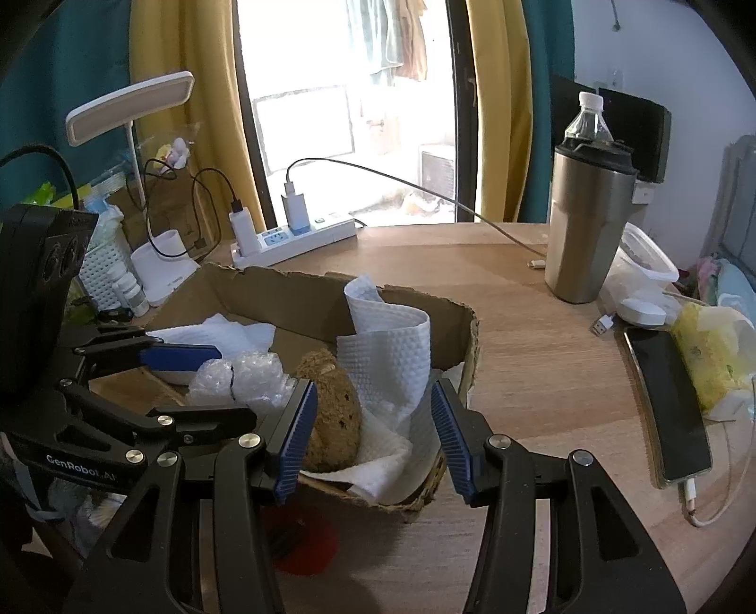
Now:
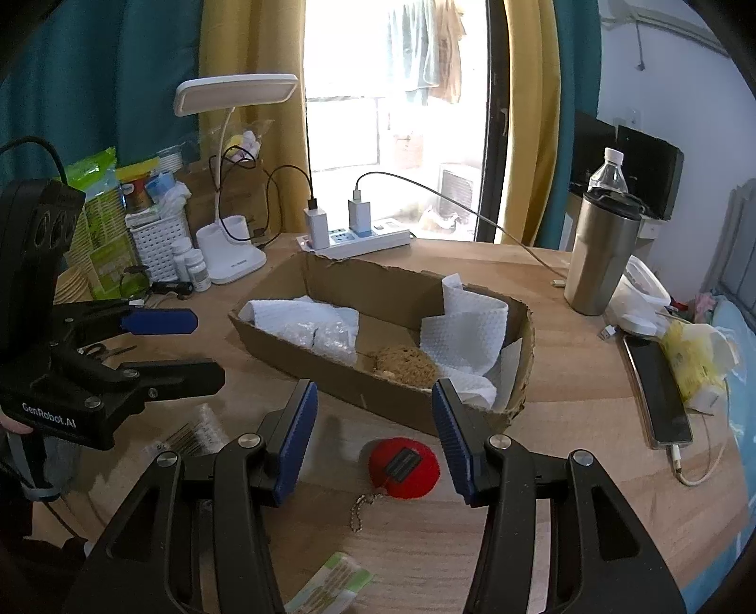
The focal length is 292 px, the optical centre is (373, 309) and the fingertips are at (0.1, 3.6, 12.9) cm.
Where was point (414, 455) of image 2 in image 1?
[291, 535]
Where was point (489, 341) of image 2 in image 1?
[404, 373]
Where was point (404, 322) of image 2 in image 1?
[324, 336]
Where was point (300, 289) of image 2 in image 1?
[213, 307]
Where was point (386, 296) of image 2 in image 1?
[298, 306]
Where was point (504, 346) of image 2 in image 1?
[439, 373]
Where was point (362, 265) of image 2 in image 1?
[261, 273]
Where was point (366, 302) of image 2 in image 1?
[280, 315]
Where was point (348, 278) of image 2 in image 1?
[254, 289]
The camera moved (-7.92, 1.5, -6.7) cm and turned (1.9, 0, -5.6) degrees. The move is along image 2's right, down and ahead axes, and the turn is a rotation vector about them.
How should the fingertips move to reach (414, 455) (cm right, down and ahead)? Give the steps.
Same point in image 1: (291, 535)
Lens distortion: too large to triangulate
Estimated depth ~ 18.1 cm
Right of the camera ~ 2.8 cm
Down from the camera ~ 10.0 cm
Offset = (right, down, depth) - fingertips = (2.8, 10.0, 18.1) - (0.1, 3.6, 12.9) = (2.7, 6.4, 5.2) cm
Between the fingers? no
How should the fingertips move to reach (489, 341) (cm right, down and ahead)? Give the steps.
Same point in image 1: (404, 373)
Lens distortion: too large to triangulate
Estimated depth ~ 22.9 cm
Right of the camera ~ 9.7 cm
Down from the camera ~ 2.6 cm
Offset = (right, down, depth) - fingertips = (9.7, 2.6, 22.9) - (0.1, 3.6, 12.9) = (9.6, -1.0, 10.0) cm
Between the fingers? no
